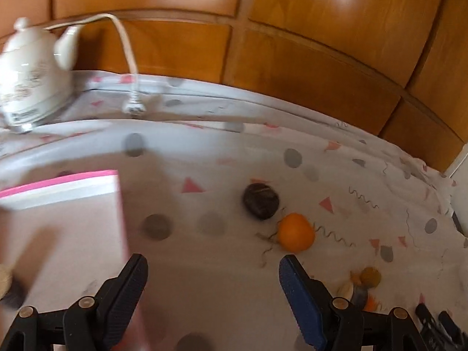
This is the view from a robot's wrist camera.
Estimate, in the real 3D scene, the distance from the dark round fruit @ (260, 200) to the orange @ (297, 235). 5.3 cm
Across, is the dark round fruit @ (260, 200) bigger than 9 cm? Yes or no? no
